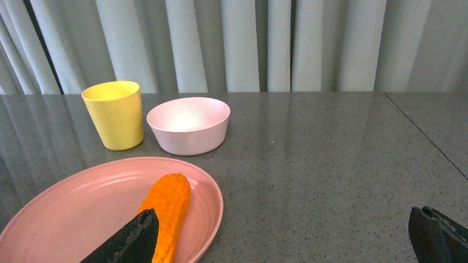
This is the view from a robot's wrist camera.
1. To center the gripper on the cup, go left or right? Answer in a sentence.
With respect to the fingers, the cup is located on the left.
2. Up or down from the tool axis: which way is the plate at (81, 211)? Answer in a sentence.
In the end effector's frame, pointing straight at the plate at (81, 211) requires the gripper to move down.
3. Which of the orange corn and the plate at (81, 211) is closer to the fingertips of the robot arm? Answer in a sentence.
Relative to the fingertips, the closer of the orange corn and the plate is the orange corn.
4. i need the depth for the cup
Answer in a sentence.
From the viewpoint of this photo, the cup is 40.3 centimetres away.
